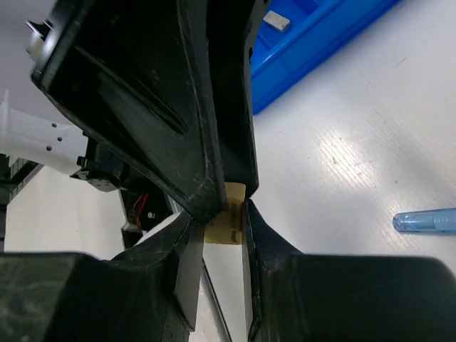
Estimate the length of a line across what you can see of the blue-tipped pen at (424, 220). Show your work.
Real size ≈ 2.3 cm
Opposite edges: (424, 210), (424, 232)
Size in the image = 232 - 210 = 22 px
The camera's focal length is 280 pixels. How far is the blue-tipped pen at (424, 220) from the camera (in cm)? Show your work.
Depth = focal length * real size / size in the image = 280 * 2.3 / 22 = 29.3 cm
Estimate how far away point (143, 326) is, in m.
0.063
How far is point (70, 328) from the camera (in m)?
0.038
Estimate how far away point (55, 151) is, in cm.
38.0
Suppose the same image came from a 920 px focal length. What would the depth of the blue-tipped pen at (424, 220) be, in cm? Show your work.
Depth = focal length * real size / size in the image = 920 * 2.3 / 22 = 96.2 cm
